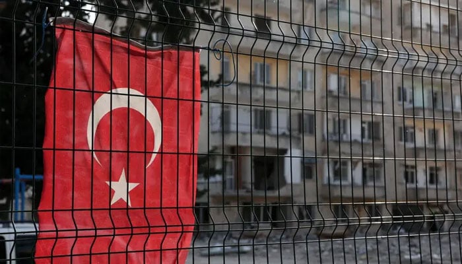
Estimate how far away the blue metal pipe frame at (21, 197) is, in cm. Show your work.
Edges: (29, 174), (15, 221)
True span: about 27.2 cm
Apparent span = sqrt((29 - 15)^2 + (221 - 174)^2) = 49 px
Focal length: about 1630 px
Distance from the camera = focal length * true span / apparent span = 1630 * 27.2 / 49 = 904.8 cm
